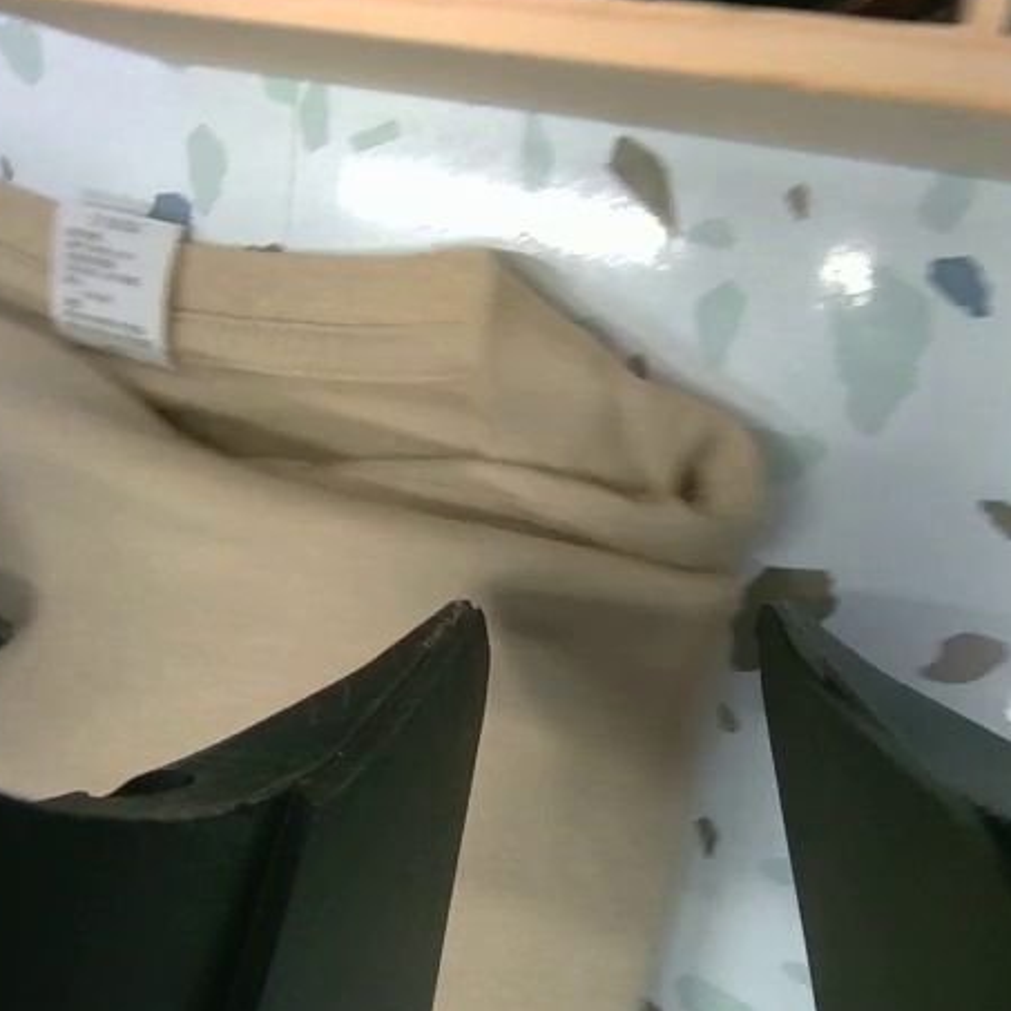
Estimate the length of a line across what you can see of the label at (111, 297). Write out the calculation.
Physical size ≈ 2.9 cm
Edges: (106, 350), (120, 212)
Size in the image = √((120 − 106)² + (350 − 212)²) = 139 px
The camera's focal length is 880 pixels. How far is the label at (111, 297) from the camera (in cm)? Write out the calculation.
Distance from the camera = focal length × physical size ÷ size in the image = 880 × 2.9 ÷ 139 = 18.4 cm
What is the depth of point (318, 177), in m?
0.168
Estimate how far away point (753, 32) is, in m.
0.087
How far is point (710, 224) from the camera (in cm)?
14.5
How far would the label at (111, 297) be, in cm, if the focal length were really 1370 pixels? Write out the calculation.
Distance from the camera = focal length × physical size ÷ size in the image = 1370 × 2.9 ÷ 139 = 28.6 cm
